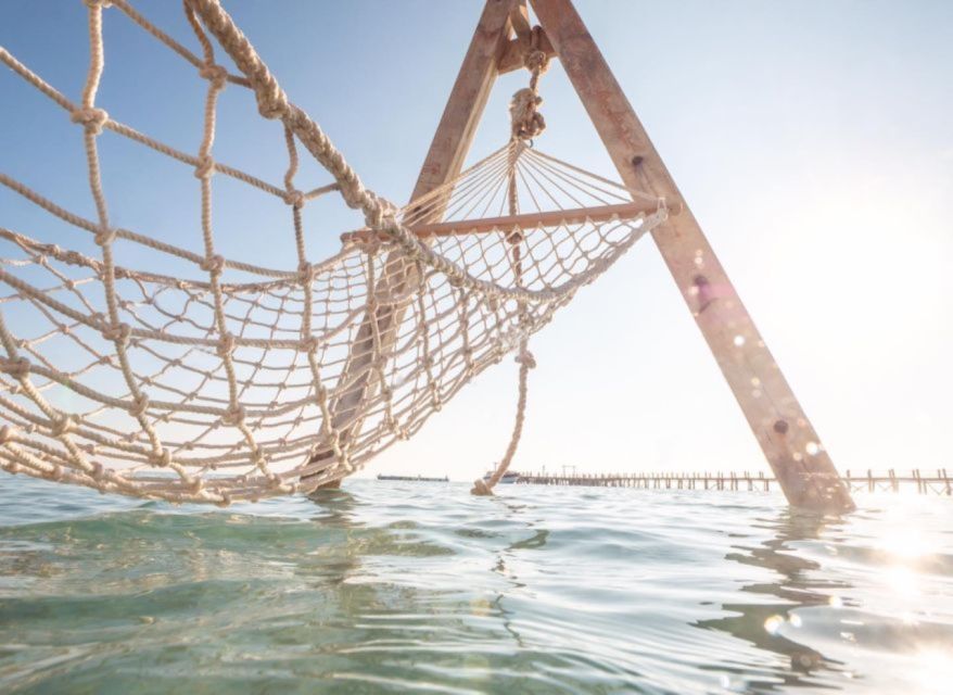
Input: I'd like the distance from the camera to the weathered wooden beam @ (x=520, y=220).
A) 3.31 meters B) 1.91 meters
Output: B) 1.91 meters
Input: I'd like the distance from the camera to the spot at pixel (x=770, y=396).
A) 3.63 meters B) 1.03 meters C) 1.93 meters D) 6.82 meters
Output: C) 1.93 meters
Input: I'd like the distance from the camera to the spot at pixel (x=60, y=441).
A) 0.90 meters B) 0.51 meters
Output: A) 0.90 meters
Input: I'd like the distance from the camera to the spot at pixel (x=522, y=116).
A) 5.00 meters B) 2.28 meters
Output: B) 2.28 meters
Input: I'd like the distance from the camera to the spot at pixel (x=713, y=317).
A) 1.98 meters B) 3.36 meters C) 5.69 meters D) 9.65 meters
Output: A) 1.98 meters
Input: How far would I have to move to get from the spot at pixel (x=60, y=441) to the weathered wooden beam @ (x=520, y=220) in a straight line?
A) 2.76 meters B) 0.89 meters C) 1.89 meters D) 1.30 meters
Output: D) 1.30 meters
